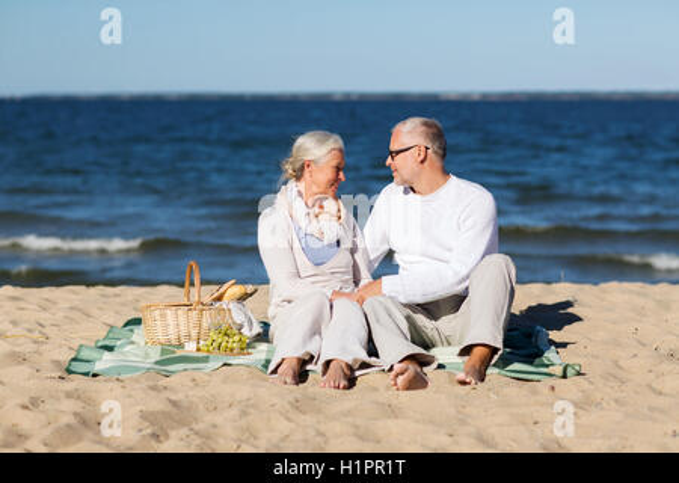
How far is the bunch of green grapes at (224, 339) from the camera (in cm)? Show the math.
Opposite edges: (199, 344), (247, 346)
Actual size ≈ 31.0 cm
Size in the image = √((247 - 199)² + (346 - 344)²) = 48 px
Focal length ≈ 850 px
Depth = focal length × actual size / size in the image = 850 × 31.0 / 48 = 549.0 cm
